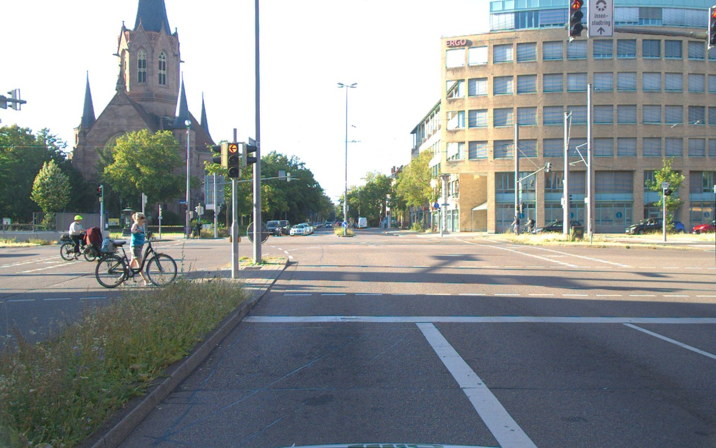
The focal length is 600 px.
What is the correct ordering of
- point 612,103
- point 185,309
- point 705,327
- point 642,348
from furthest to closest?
point 612,103, point 705,327, point 642,348, point 185,309

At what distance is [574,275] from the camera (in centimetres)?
1576

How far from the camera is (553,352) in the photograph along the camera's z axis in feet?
23.0

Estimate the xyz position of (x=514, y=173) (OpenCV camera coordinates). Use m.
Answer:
(17.57, -5.23, 70.14)

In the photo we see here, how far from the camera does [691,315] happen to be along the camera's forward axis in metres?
9.68

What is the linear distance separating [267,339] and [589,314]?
526 centimetres

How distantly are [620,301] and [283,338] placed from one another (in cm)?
675

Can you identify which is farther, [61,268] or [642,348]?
[61,268]

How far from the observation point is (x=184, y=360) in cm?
597

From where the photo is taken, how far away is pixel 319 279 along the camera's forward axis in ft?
48.2

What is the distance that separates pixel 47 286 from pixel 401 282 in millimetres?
8480

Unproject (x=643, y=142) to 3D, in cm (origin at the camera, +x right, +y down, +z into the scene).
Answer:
(3171, -837, 6820)

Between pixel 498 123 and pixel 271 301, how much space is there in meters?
62.8

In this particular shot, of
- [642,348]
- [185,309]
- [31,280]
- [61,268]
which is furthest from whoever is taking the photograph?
[61,268]

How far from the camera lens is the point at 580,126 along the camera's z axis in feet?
223

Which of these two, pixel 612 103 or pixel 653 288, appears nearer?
pixel 653 288

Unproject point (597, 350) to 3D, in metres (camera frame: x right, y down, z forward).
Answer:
(2.76, 1.46, 7.10)

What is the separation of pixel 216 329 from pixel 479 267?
1148 cm

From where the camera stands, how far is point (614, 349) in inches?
283

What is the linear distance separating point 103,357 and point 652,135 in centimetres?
7306

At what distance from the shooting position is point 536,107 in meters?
68.9

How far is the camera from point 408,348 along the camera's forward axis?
23.6ft

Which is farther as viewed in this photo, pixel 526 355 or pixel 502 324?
pixel 502 324
